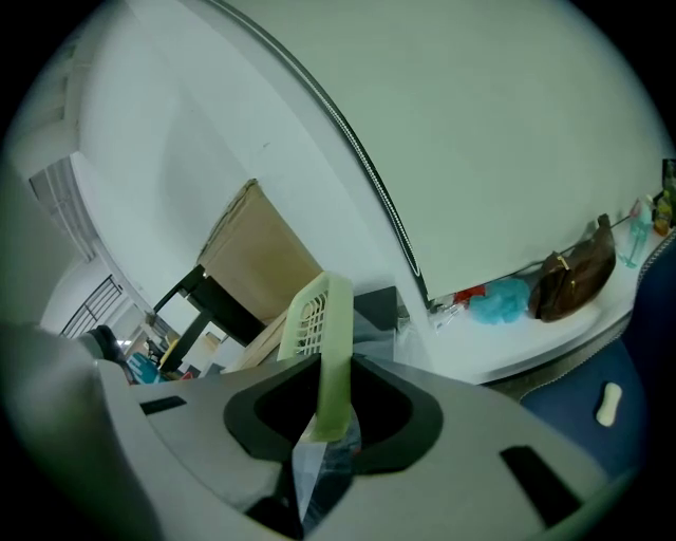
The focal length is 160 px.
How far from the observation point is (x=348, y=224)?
0.187 metres

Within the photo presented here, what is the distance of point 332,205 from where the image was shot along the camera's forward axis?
0.177 m

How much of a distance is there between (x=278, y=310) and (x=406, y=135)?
447 millimetres

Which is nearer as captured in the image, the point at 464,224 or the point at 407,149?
the point at 407,149

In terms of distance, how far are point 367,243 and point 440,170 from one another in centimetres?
27.0

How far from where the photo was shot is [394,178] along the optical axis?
1.012ft

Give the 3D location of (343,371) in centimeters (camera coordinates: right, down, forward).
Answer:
(0.4, 6.7, 9.6)

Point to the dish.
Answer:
(323, 316)

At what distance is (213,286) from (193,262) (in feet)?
0.877

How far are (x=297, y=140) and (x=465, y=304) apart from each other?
627 millimetres

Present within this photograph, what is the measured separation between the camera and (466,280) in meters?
0.393

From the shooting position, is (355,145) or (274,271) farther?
(355,145)

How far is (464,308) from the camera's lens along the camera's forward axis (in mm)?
456

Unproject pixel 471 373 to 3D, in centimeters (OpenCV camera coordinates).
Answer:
(39.7, 30.6, 34.2)

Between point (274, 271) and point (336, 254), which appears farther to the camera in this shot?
point (274, 271)

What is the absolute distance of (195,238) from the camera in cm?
30.9

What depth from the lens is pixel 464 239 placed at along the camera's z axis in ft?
1.104

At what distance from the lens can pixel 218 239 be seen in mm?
243
